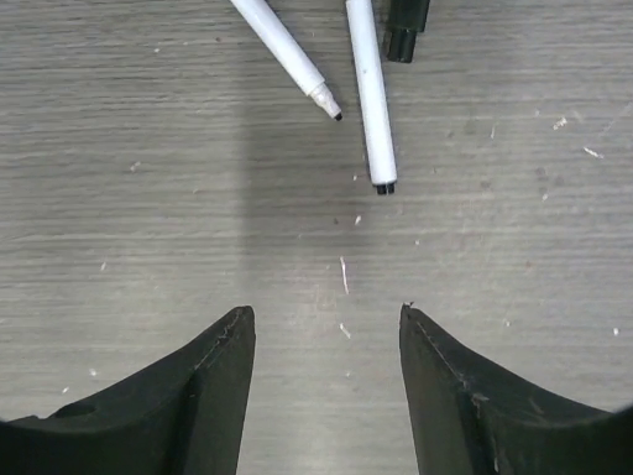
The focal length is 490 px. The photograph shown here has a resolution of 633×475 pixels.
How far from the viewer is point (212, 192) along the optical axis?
0.662 feet

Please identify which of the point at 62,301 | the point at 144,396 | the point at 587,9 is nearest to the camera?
the point at 144,396

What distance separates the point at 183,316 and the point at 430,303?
11.0 cm

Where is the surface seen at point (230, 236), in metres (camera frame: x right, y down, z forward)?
(-0.036, 0.000, 0.207)

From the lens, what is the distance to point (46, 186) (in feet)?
0.674

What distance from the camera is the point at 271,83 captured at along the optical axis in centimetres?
18.8

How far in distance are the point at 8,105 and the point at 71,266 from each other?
69 mm

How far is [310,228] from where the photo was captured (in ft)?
0.667

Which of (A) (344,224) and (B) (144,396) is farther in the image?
(A) (344,224)

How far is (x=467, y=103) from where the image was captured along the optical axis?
185 mm

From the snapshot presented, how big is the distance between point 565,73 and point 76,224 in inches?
8.10

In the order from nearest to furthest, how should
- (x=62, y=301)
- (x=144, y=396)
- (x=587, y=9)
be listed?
(x=144, y=396)
(x=587, y=9)
(x=62, y=301)

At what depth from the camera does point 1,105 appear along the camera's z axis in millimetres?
197

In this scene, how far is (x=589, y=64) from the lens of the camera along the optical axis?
17.8 centimetres

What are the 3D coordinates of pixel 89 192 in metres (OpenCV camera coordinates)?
(-0.095, -0.019, 0.205)

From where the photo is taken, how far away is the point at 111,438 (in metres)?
0.054

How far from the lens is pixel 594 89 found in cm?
18.0

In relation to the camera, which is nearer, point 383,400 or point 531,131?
point 531,131

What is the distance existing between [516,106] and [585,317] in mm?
97

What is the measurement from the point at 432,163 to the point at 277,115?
2.50 inches

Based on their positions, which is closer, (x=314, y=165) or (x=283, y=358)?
(x=314, y=165)

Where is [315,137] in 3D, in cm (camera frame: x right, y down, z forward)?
(0.0, -3.9, 19.3)

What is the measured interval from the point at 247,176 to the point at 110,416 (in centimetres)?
14.1
